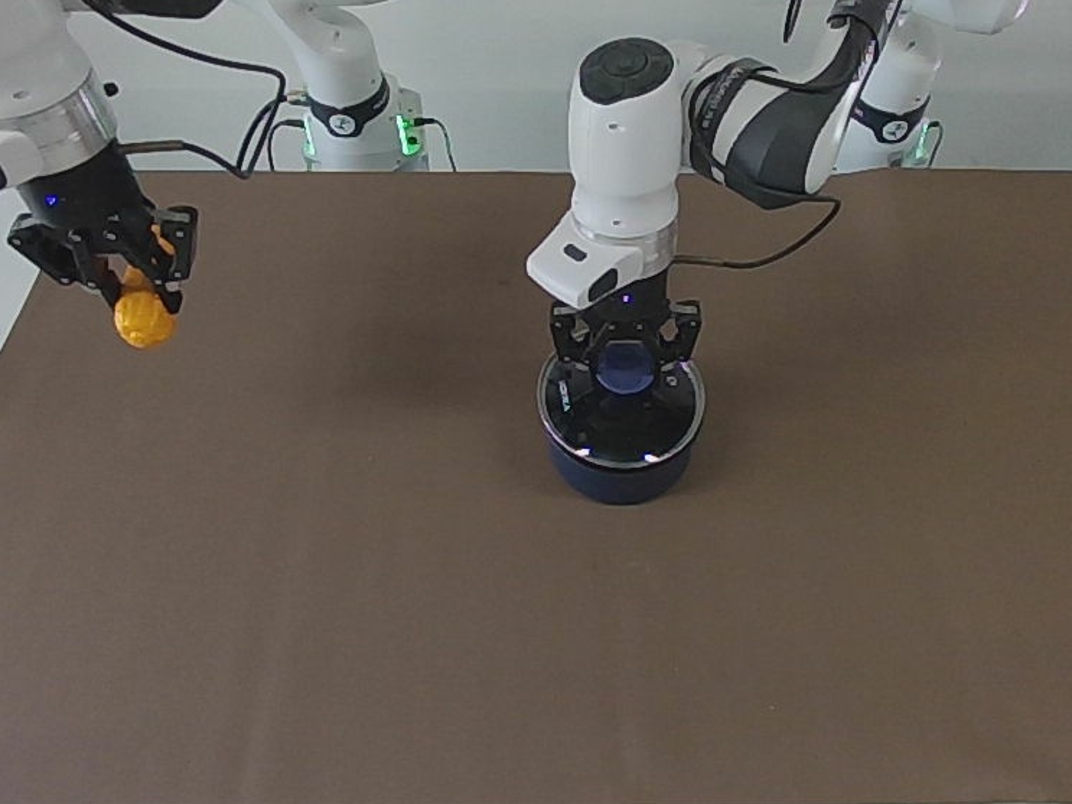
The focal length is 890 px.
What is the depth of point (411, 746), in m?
0.80
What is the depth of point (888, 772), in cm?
79.3
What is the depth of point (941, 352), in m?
1.06
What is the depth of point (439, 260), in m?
1.15
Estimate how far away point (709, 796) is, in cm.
78.3
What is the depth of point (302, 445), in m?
0.99
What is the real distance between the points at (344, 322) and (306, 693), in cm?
43.6
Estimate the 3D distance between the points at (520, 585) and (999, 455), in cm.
54.3
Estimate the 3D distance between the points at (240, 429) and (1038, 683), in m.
0.86
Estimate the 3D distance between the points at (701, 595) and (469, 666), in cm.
23.8
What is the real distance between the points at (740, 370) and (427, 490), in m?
0.39
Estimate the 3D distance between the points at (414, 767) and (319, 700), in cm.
11.0
